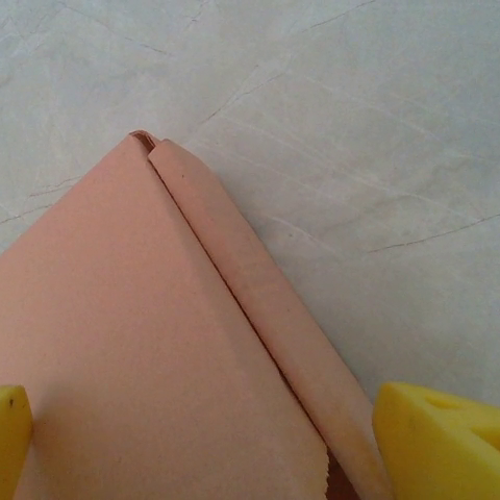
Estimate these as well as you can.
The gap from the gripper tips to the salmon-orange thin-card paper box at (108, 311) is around 3 cm.
